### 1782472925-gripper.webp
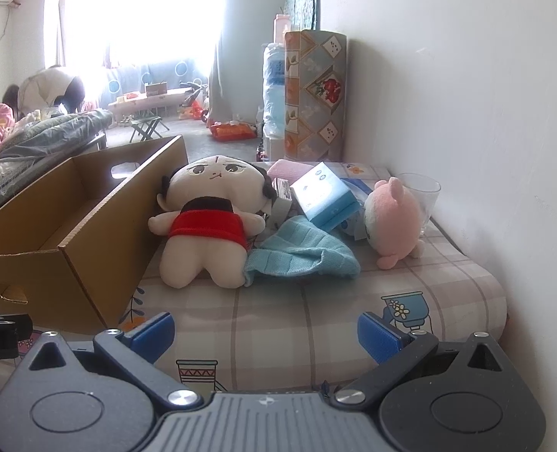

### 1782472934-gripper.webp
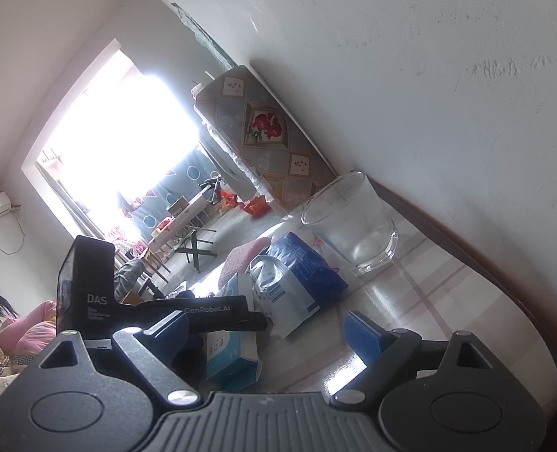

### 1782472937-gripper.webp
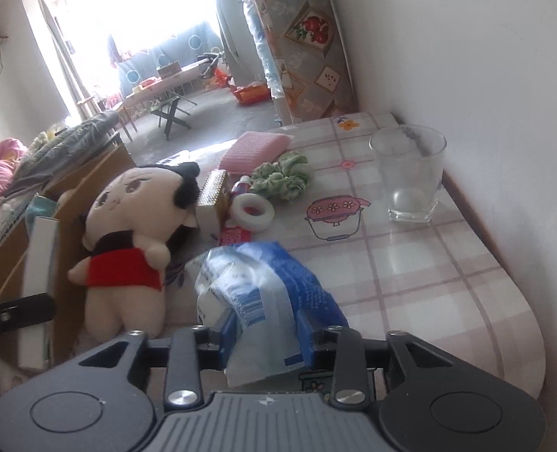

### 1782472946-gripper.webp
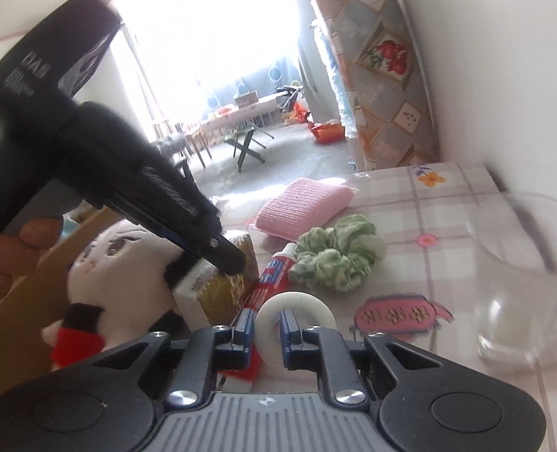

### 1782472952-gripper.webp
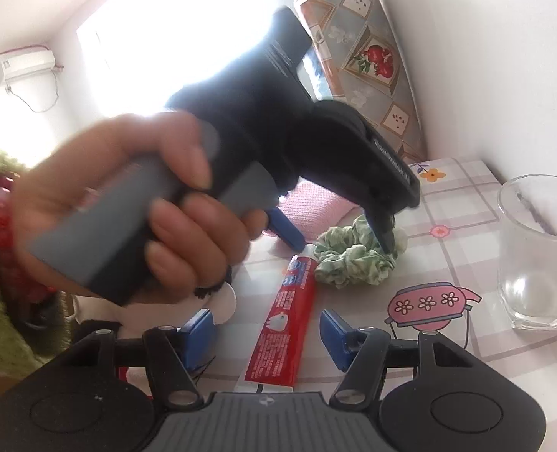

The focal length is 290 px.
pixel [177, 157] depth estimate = 3.7 in
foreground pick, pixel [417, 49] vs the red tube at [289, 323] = the red tube at [289, 323]
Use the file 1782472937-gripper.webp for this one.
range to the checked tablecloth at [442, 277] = 7.5 in
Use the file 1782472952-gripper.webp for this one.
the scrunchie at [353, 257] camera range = 8.0 in
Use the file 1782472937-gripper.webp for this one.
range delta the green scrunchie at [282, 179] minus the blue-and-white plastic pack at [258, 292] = 7.9 in
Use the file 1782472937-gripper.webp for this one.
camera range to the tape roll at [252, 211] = 12.5 in
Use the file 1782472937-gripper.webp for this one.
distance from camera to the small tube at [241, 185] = 13.7 in
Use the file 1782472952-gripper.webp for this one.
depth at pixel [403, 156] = 24.0 in
